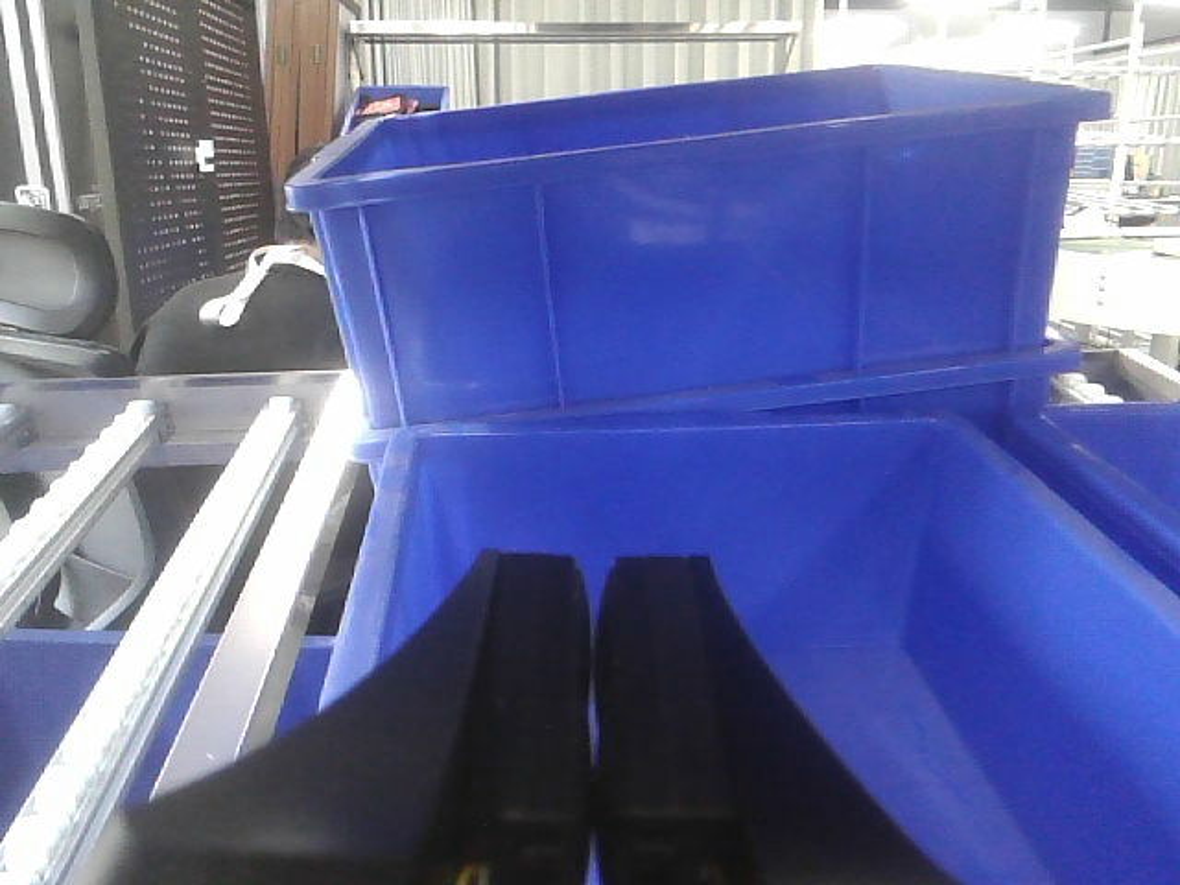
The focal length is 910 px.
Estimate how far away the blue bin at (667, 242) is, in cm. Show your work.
Physical size ≈ 43.0 cm
Edge pixels: (331, 281), (1062, 197)
Size in the image = √((1062 - 331)² + (281 - 197)²) = 736 px
Depth = focal length × physical size / size in the image = 910 × 43.0 / 736 = 53.2 cm
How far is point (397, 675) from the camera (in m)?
0.091
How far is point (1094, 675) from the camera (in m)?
0.416
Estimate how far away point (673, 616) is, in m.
0.104
